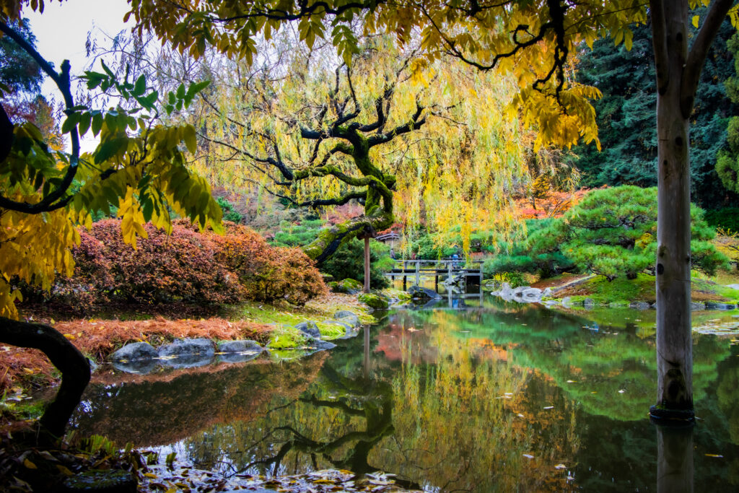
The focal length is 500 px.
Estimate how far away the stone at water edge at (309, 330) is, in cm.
672.7
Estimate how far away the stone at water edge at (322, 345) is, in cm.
623.8
